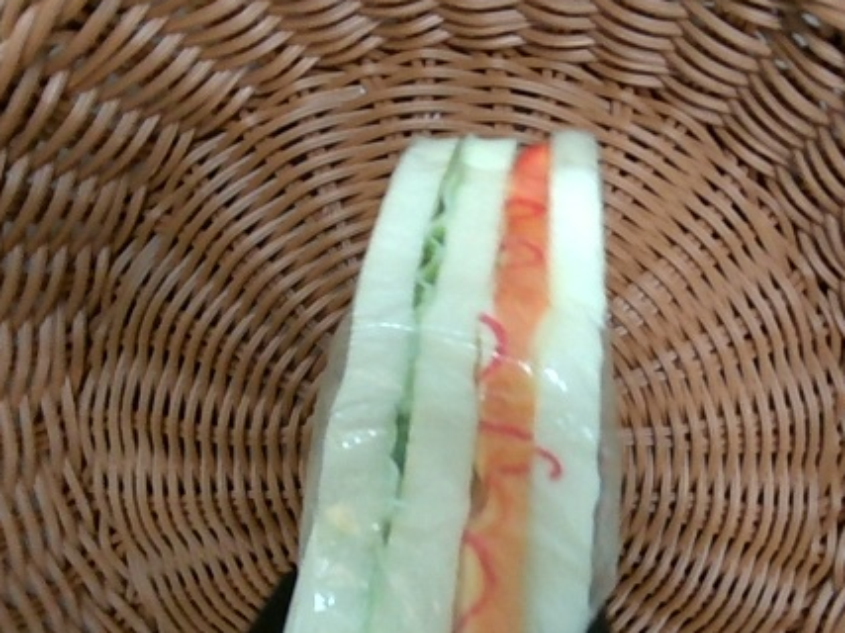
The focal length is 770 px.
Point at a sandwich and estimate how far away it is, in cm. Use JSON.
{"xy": [454, 473], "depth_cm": 13.6}
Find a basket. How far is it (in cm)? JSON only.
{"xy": [832, 275], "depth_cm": 20.5}
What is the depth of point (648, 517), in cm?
21.9
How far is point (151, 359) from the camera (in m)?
0.215
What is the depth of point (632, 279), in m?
0.207
